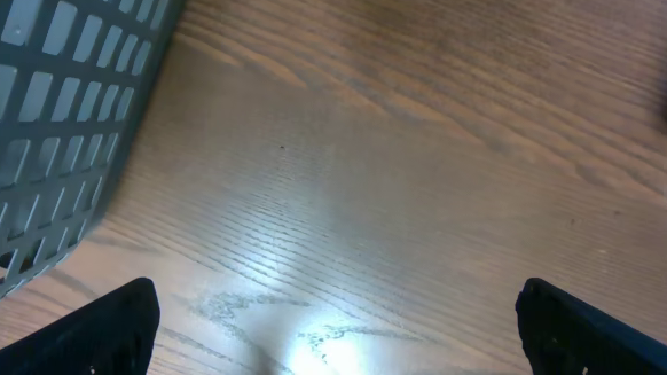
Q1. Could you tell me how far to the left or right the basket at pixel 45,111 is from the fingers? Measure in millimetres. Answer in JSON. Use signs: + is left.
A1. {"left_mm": 152}

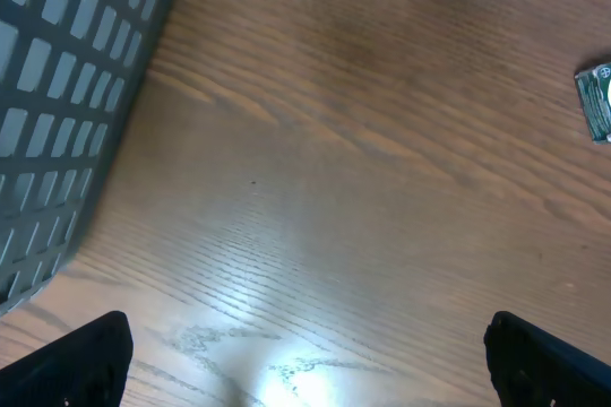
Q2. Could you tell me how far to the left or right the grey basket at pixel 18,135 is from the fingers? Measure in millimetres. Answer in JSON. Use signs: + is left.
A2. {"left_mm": 146}

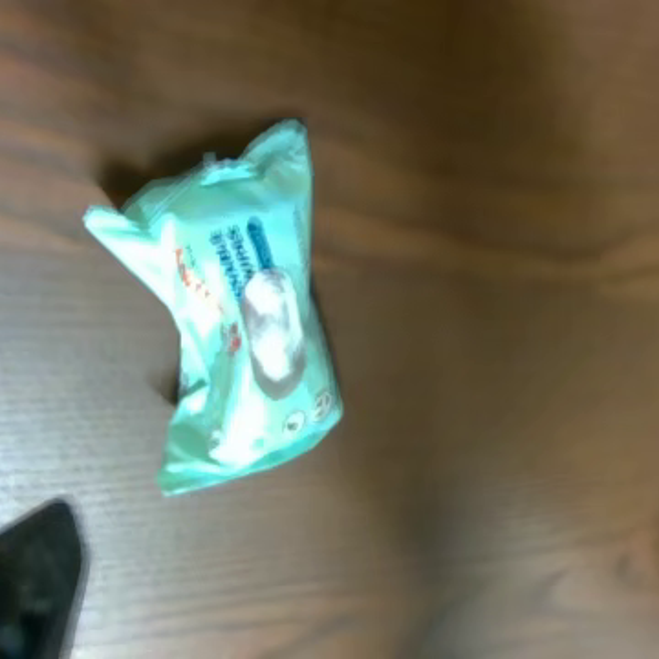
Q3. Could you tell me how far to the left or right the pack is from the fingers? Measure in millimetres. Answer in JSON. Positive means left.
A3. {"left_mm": 39}

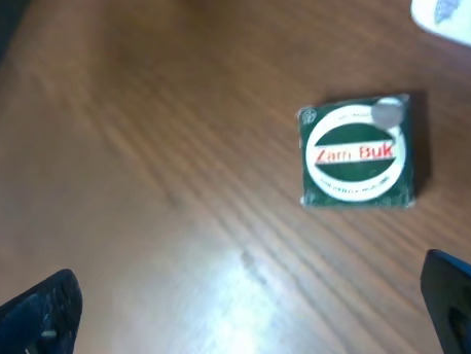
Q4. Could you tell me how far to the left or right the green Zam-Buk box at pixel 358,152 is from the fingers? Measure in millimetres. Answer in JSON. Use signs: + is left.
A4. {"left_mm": -68}

